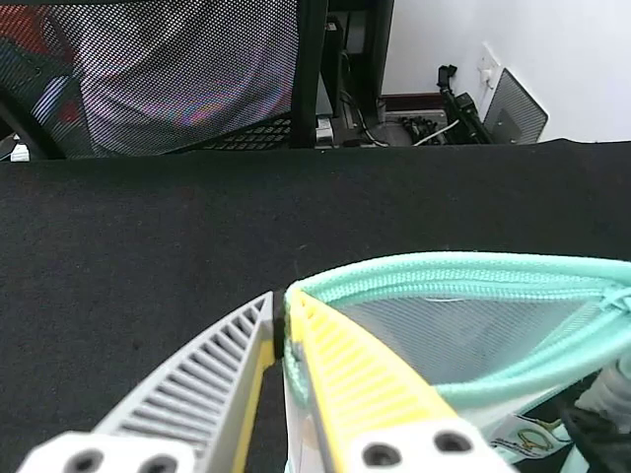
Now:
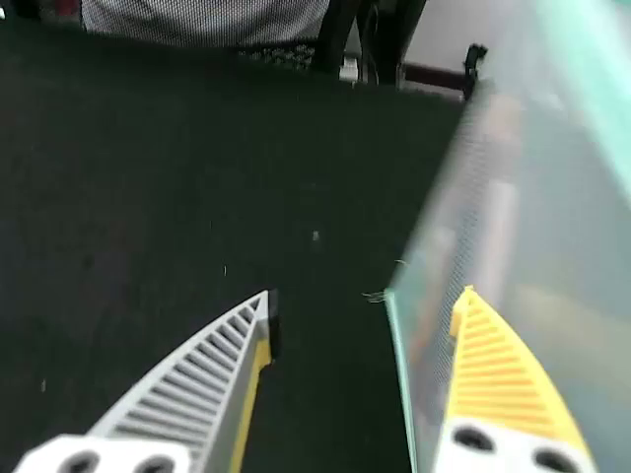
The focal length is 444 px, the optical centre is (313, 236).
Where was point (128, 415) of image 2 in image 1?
on the gripper
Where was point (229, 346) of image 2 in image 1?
on the gripper
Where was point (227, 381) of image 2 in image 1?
on the gripper
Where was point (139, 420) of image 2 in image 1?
on the gripper
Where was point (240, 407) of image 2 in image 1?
on the gripper
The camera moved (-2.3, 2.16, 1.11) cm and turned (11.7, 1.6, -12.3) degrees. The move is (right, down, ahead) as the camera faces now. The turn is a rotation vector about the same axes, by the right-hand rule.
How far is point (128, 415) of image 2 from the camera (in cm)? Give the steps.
Same point in image 1: it moves with the camera, so can't triangulate
Depth ~ 8.8 cm
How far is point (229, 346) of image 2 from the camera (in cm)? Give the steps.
Same point in image 1: it moves with the camera, so can't triangulate
Depth ~ 11.2 cm
